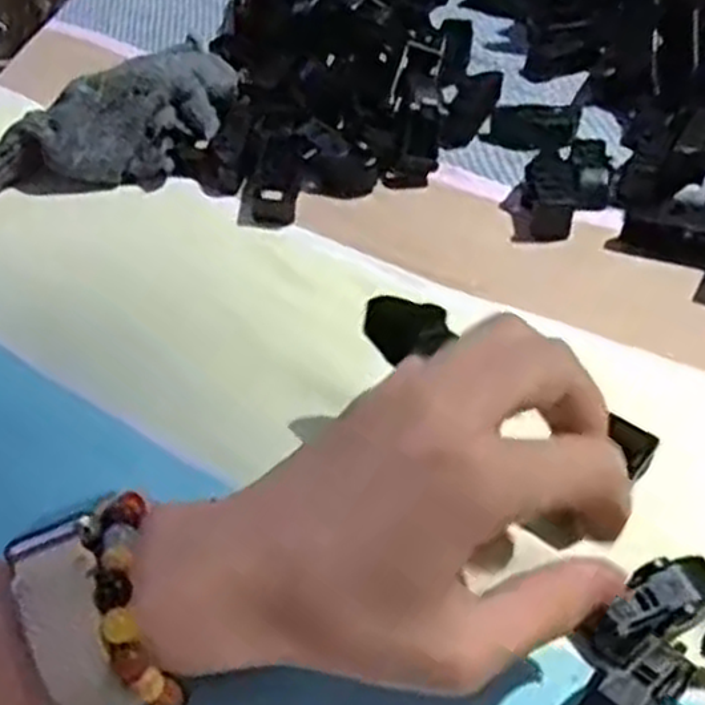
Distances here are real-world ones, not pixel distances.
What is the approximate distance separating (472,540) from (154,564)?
93mm

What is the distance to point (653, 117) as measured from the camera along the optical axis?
0.487 meters

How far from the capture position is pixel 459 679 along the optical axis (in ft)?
0.837

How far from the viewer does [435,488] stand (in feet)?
0.814

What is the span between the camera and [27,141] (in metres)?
0.473

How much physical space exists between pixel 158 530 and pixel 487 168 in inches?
11.58

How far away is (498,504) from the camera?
249mm

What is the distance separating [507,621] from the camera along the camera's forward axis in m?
0.258

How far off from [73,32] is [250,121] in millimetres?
237

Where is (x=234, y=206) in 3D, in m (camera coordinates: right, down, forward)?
(-0.061, -0.076, 0.465)

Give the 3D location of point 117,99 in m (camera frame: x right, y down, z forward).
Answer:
(-0.128, -0.138, 0.479)

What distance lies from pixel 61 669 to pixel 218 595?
0.047 metres

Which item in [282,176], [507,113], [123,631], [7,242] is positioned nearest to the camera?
[123,631]

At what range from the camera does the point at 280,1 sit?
548mm

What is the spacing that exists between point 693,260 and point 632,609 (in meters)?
0.189

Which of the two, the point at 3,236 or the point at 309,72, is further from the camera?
the point at 309,72

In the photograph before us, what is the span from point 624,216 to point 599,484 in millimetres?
220

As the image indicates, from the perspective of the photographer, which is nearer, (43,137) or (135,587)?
(135,587)

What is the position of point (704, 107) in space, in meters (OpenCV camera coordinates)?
(0.176, -0.125, 0.480)

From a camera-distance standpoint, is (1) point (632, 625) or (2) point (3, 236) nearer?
(1) point (632, 625)

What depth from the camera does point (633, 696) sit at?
28.4 centimetres

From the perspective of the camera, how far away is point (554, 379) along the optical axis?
278 mm

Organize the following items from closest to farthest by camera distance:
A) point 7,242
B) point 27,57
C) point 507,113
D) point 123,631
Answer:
point 123,631, point 7,242, point 507,113, point 27,57
